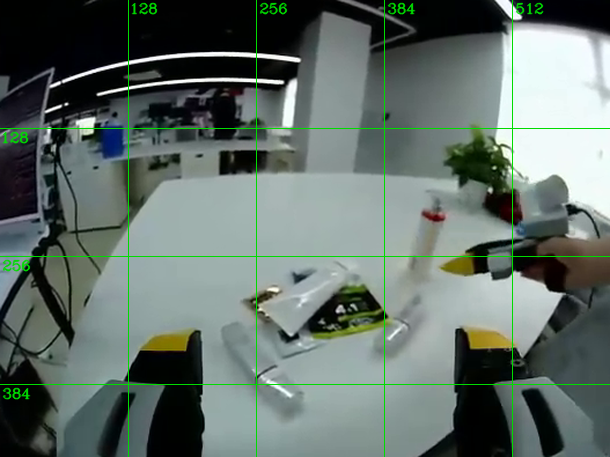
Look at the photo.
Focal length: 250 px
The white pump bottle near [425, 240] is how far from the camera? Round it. Looks like 39 centimetres.
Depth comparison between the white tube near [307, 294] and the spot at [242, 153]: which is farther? The more distant is the spot at [242, 153].
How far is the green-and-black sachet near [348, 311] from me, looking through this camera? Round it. 34 centimetres from the camera.
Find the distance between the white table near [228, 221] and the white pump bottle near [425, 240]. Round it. They're about 47 centimetres apart.
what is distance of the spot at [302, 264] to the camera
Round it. About 46 centimetres.
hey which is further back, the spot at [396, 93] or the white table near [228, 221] The farther one is the spot at [396, 93].
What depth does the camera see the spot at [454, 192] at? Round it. Roughly 120 centimetres from the viewpoint.
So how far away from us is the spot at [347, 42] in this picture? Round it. The camera is 231 centimetres from the spot at [347, 42].
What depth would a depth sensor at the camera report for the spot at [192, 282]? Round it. 37 centimetres or so.
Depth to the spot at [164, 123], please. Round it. I'd say 438 centimetres.
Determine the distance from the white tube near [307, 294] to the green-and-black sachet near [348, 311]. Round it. That's roughly 7 centimetres.
